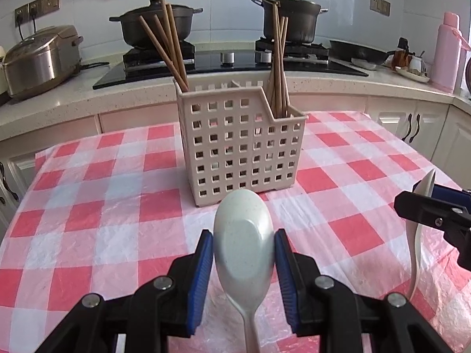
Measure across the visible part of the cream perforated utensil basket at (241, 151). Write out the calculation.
Real size ~ 14.4 cm
Edge pixels: (183, 149), (303, 136)
Size in pixels = sqrt((303 - 183)**2 + (149 - 136)**2) = 121 px
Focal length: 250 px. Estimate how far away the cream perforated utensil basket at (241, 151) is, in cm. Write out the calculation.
Depth = focal length * real size / size in pixels = 250 * 14.4 / 121 = 29.8 cm
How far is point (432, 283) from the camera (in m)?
0.201
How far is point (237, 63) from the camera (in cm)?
63.0
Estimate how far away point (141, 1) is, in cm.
75.3
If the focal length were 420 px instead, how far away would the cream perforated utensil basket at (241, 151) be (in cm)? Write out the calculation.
Depth = focal length * real size / size in pixels = 420 * 14.4 / 121 = 50.0 cm
